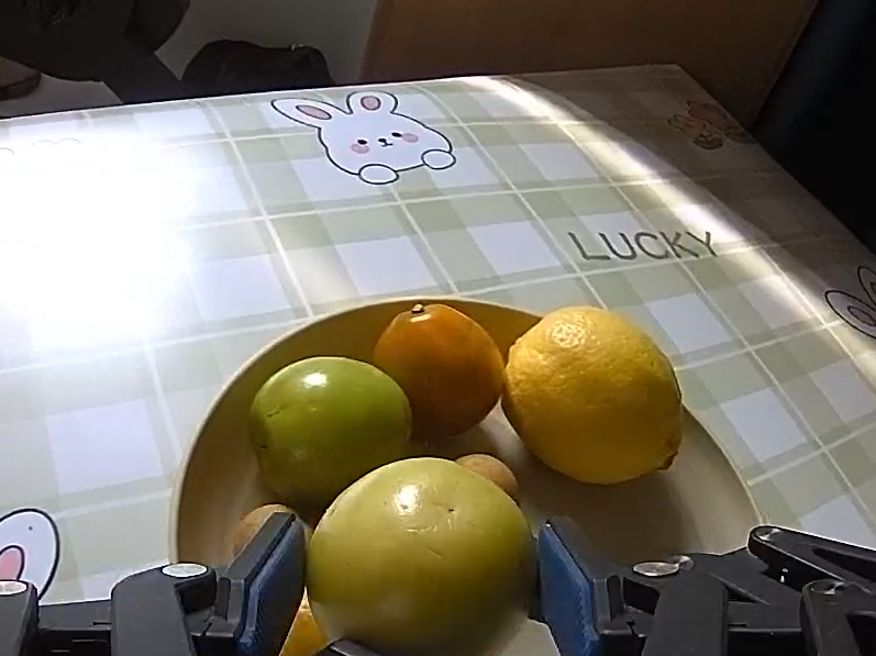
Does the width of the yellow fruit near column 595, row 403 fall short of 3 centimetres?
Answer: no
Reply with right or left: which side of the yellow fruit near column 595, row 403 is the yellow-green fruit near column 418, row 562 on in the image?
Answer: left
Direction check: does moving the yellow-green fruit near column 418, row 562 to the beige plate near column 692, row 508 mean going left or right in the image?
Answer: right
